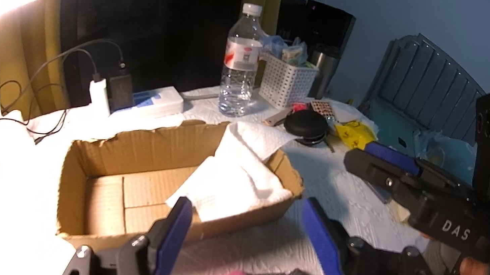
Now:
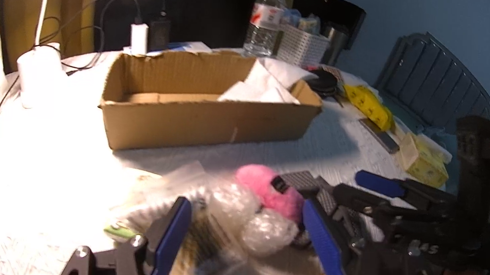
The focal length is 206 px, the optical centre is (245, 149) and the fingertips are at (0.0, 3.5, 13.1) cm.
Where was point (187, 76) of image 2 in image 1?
[149, 154]
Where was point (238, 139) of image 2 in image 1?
[208, 235]
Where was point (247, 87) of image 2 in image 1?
[218, 162]
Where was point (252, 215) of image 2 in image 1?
out of view
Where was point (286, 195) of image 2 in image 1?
out of view
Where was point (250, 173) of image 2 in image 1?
out of view
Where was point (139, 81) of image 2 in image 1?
[100, 165]
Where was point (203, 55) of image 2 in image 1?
[162, 131]
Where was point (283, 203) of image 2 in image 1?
out of view
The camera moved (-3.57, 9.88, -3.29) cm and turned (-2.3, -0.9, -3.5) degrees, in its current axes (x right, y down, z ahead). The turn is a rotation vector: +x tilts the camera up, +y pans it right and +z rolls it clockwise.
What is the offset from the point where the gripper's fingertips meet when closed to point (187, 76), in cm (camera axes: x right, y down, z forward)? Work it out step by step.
In image 1: (149, 154)
Lens distortion: too large to triangulate
Depth by eye ≈ 28.4 cm
Right of the camera ≈ -8.6 cm
Down from the camera ≈ -10.9 cm
From the fingertips = (right, down, depth) - fingertips = (-8.6, -10.9, 28.4) - (0.0, 3.5, 13.1) = (-8.6, -14.4, 15.3) cm
If I closed now, would that point be between the fingertips? no
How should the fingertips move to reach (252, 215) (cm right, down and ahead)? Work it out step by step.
In image 1: out of view, so can't triangulate
Depth by eye ≈ 14.5 cm
Right of the camera ≈ 0.5 cm
Down from the camera ≈ 4.9 cm
From the fingertips = (right, down, depth) - fingertips = (0.5, 4.9, 14.5) - (0.0, 3.5, 13.1) = (0.5, 1.4, 1.4) cm
If I closed now, would that point be between the fingertips? maybe
